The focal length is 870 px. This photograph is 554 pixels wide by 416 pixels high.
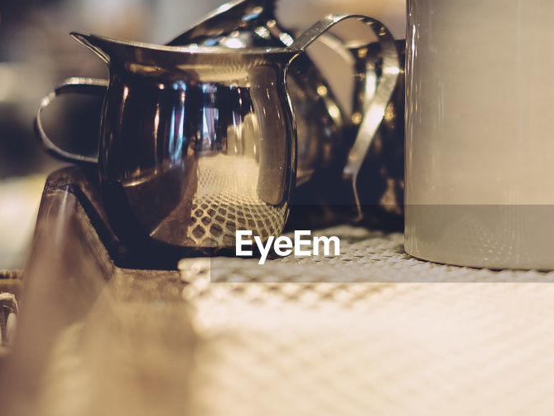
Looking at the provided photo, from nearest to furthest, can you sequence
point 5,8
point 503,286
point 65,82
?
1. point 503,286
2. point 65,82
3. point 5,8

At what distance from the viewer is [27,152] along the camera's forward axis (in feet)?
7.71

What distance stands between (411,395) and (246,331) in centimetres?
6

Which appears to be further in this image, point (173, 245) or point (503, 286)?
point (173, 245)

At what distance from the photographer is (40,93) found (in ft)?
7.89

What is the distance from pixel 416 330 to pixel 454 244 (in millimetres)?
81

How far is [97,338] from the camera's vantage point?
0.29m

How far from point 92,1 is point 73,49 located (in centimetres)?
45

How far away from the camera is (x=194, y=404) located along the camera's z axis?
0.86 ft

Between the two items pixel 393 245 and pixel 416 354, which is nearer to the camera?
pixel 416 354

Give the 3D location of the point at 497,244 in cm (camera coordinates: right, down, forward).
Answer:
(9, 2, 35)

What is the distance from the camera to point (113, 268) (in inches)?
14.9

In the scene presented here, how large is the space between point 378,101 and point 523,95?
0.13m

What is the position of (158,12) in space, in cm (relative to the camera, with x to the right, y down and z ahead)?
(-41, -69, 317)

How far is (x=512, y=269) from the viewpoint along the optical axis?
1.15ft

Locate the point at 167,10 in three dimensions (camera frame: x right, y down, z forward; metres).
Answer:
(-0.38, -0.70, 3.18)

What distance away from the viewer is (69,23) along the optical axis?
2.77 metres

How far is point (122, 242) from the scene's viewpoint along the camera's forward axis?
41 centimetres

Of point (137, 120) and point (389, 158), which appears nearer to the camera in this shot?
point (137, 120)

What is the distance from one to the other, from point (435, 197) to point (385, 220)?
116mm

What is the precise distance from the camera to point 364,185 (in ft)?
1.56

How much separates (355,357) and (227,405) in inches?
1.8

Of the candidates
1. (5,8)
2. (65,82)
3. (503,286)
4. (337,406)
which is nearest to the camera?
(337,406)
